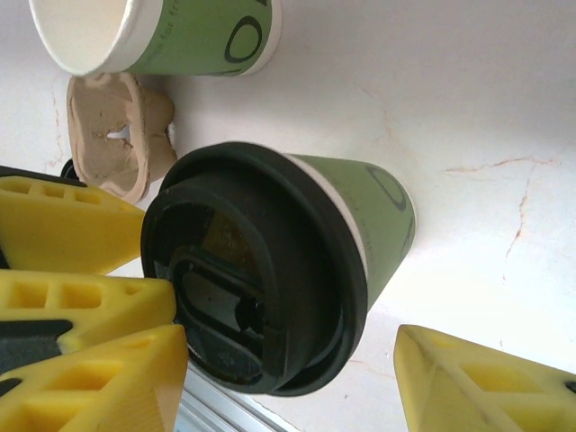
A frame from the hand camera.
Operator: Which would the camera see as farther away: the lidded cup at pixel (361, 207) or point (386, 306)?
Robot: point (386, 306)
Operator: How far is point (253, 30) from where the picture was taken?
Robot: about 7.7 inches
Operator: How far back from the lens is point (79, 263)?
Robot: about 5.7 inches
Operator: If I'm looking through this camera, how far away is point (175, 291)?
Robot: about 4.6 inches
